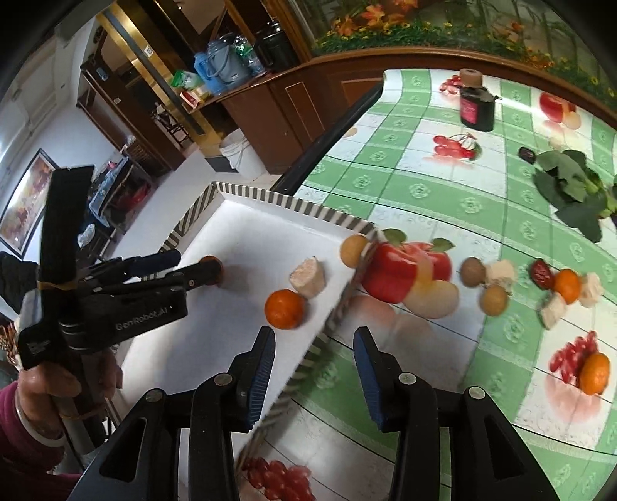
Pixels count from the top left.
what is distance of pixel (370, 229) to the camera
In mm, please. 187 millimetres.
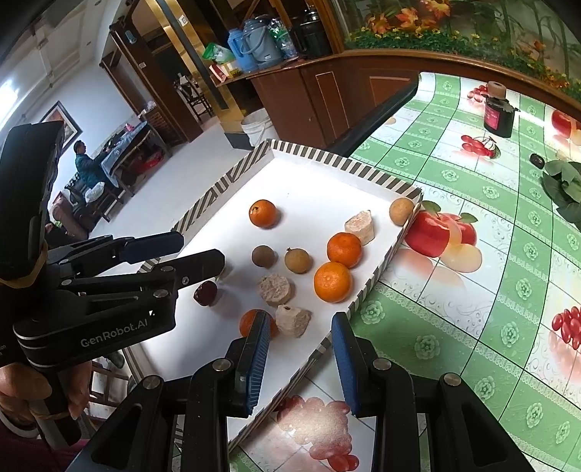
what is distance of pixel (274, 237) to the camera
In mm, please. 261 millimetres.
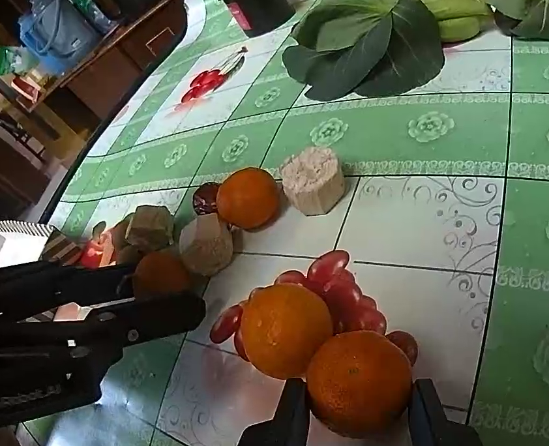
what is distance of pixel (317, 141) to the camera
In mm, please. 222 millimetres.
